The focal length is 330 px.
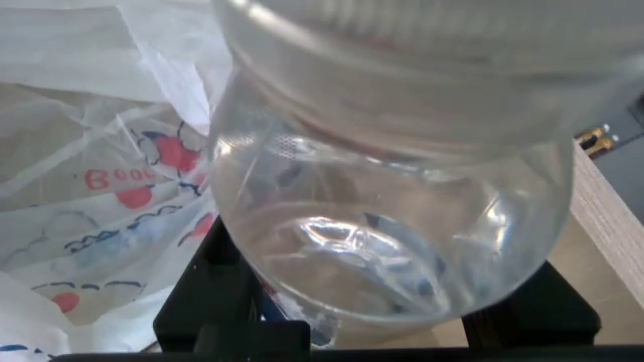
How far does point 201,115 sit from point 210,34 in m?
0.071

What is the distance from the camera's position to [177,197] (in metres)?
0.288

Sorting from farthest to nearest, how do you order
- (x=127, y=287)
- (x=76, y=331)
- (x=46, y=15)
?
1. (x=46, y=15)
2. (x=127, y=287)
3. (x=76, y=331)

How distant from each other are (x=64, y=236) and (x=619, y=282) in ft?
1.167

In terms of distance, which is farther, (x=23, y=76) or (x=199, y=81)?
(x=199, y=81)

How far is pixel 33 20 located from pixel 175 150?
137 millimetres

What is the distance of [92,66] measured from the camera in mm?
271

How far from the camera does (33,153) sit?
225 millimetres

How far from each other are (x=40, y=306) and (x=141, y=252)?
0.220 feet

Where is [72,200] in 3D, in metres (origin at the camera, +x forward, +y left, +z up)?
(0.231, 0.176, -0.014)

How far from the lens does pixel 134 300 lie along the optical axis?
0.176 meters

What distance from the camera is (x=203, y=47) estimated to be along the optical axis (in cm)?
28.6

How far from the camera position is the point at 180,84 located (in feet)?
0.995

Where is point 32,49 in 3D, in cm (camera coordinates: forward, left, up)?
(24.2, 21.5, 9.8)

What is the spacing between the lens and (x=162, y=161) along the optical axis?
0.302 m

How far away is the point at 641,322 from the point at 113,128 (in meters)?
0.411

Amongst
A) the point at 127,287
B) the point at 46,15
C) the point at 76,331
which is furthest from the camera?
the point at 46,15

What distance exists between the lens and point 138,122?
301 millimetres

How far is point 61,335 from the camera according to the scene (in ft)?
0.483

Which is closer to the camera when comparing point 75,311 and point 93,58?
point 75,311

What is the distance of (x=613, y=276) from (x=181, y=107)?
35.8 centimetres

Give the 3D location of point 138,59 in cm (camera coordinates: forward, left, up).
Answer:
(29.0, 16.3, 10.8)

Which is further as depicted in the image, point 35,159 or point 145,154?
point 145,154
